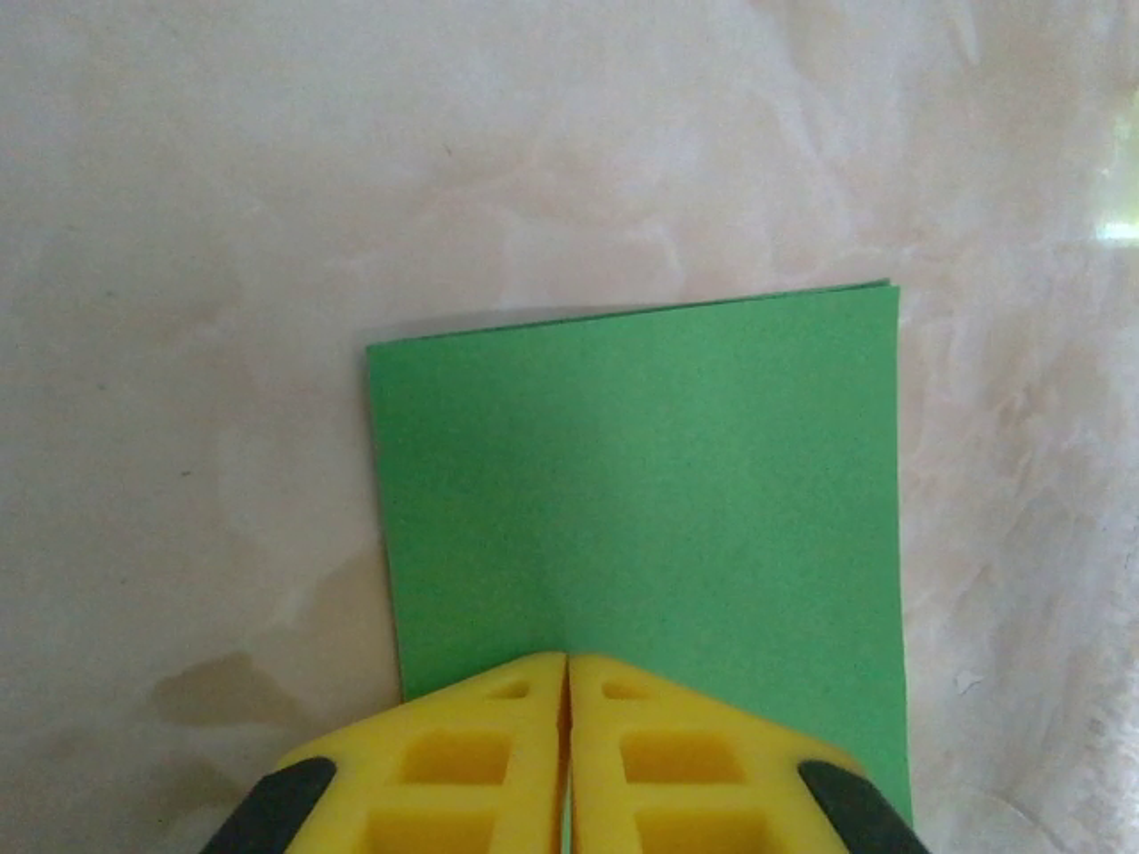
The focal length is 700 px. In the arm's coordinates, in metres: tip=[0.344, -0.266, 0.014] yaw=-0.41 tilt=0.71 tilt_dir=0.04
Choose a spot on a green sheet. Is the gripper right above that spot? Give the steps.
Green sheet: at (659, 488)
Spot straight below the gripper: (559, 685)
Error right in the image ≈ 0.015 m
Error up in the image ≈ 0.026 m
Image right, in the arm's axes = (cos(yaw), sin(yaw)) = (cos(-0.41), sin(-0.41)) = (0.917, -0.399)
Image up, in the arm's axes = (-sin(yaw), cos(yaw)) = (0.399, 0.917)
Move = error right × image right + error up × image up = 0.015 × (0.917, -0.399) + 0.026 × (0.399, 0.917) = (0.024, 0.018) m
Target = tip + move = (0.344, -0.266) + (0.024, 0.018) = (0.368, -0.248) m
Distance to move = √(0.024² + 0.018²) = 0.030 m
Lined up (within 0.02 m)? 0.030 ≥ 0.02, so no
